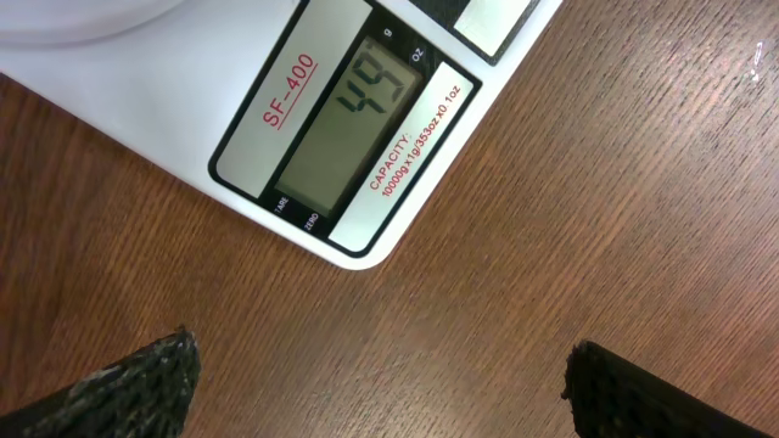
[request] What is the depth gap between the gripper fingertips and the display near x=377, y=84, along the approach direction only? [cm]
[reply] 5.1 centimetres ahead.
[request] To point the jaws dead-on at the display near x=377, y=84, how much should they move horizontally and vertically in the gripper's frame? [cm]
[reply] You'd move 0.3 centimetres to the left and 5.7 centimetres up.
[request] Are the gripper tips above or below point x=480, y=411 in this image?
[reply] The gripper tips appear above point x=480, y=411 in the image.
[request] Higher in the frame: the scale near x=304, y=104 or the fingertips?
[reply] In the frame, the scale near x=304, y=104 appears higher than the fingertips.
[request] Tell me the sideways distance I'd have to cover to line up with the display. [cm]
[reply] It comes to 0.3 centimetres to the left.
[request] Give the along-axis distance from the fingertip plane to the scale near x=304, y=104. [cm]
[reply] 4.7 centimetres from the fingertips.
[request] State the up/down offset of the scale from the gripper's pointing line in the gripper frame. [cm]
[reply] Move 5.2 centimetres up.
